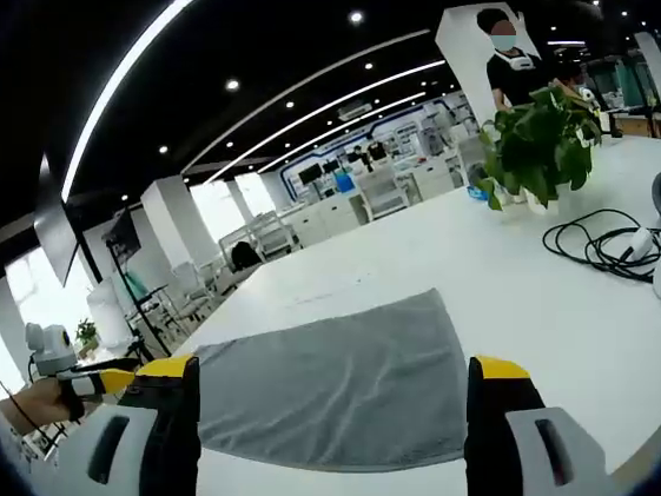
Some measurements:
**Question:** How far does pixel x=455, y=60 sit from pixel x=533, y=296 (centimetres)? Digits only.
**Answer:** 406.6

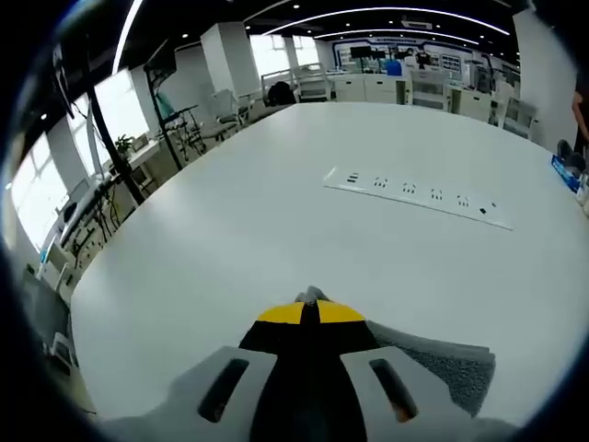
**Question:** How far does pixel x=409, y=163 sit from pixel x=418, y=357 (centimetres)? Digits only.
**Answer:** 29.0

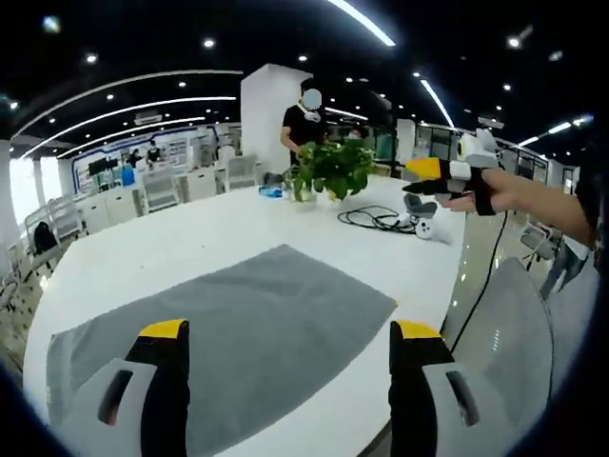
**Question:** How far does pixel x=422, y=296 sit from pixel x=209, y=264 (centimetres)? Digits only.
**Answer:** 49.6

